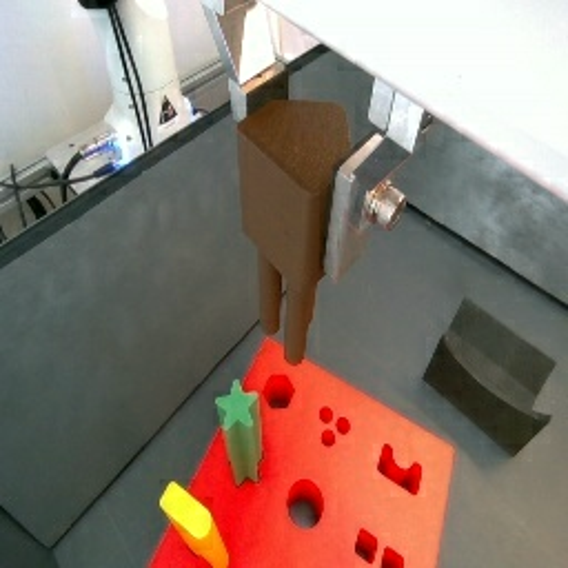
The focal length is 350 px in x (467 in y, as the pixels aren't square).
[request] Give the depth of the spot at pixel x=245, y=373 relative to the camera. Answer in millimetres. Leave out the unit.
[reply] 470
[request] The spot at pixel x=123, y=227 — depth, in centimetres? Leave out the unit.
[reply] 41.1
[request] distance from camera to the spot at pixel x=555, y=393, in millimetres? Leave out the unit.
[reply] 452
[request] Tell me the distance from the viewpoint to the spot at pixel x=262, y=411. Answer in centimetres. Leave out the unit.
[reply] 39.0
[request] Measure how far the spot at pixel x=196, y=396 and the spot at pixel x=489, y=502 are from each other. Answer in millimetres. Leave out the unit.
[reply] 358
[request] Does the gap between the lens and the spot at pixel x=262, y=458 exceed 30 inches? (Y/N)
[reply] N
